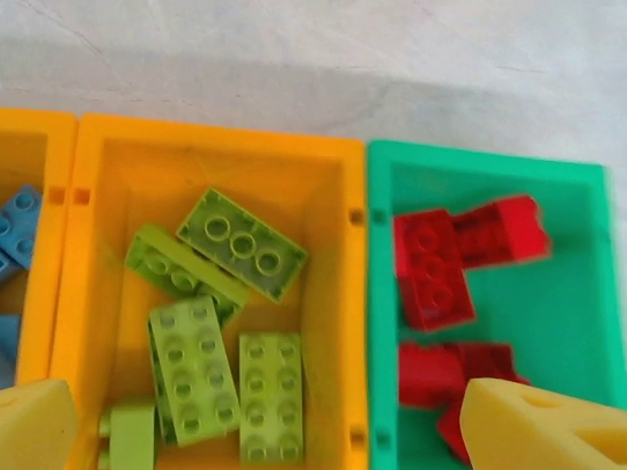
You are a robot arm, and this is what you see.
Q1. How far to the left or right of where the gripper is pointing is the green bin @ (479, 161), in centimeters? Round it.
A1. 10 right

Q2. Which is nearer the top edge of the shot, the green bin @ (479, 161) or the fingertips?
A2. the green bin @ (479, 161)

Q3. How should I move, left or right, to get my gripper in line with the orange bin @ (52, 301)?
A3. left

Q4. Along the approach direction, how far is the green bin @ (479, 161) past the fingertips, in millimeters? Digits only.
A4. 131

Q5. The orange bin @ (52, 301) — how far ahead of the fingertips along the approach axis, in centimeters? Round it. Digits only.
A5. 7

